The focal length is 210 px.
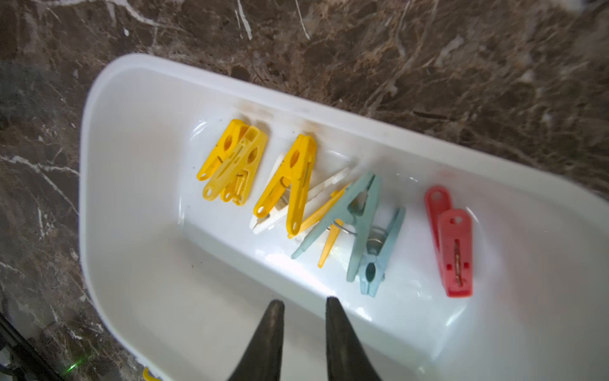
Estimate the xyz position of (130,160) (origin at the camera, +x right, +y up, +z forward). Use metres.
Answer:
(-0.114, 0.017, 0.140)

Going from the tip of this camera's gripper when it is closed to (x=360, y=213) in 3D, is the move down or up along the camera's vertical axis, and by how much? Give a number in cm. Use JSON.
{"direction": "up", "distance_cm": 3.9}

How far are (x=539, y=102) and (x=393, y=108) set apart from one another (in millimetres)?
66

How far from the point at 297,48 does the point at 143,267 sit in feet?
0.616

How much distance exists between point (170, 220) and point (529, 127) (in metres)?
0.246

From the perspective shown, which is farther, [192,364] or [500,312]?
[192,364]

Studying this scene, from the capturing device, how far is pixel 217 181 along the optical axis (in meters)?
0.141

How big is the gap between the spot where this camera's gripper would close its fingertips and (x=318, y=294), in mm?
66

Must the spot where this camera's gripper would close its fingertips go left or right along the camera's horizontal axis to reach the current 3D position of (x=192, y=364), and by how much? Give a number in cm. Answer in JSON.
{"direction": "left", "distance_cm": 7.0}

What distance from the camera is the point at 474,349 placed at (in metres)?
0.116

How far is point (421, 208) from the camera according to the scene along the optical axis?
0.124 m

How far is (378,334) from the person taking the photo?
0.146 meters

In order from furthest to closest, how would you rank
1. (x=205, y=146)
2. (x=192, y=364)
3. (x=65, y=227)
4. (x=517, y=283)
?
1. (x=65, y=227)
2. (x=205, y=146)
3. (x=192, y=364)
4. (x=517, y=283)

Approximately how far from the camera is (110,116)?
0.120m

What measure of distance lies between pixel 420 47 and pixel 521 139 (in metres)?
0.068

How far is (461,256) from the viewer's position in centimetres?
10.4

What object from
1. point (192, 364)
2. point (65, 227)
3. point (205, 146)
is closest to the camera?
point (192, 364)

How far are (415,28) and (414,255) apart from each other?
0.119 m

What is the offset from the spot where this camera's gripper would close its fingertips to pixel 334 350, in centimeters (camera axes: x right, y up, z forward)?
(0.9, 0.3, -2.8)

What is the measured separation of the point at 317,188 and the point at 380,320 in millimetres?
94

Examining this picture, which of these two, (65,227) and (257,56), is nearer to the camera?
(257,56)

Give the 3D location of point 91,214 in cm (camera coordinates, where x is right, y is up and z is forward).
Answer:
(-13.3, -1.5, 13.3)

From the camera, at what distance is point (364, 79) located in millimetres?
127

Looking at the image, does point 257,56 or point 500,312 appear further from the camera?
point 257,56

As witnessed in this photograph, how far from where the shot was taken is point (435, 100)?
117 millimetres

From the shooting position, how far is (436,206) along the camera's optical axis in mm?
119

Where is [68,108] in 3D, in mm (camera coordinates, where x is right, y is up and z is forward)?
(-249, 80, 225)
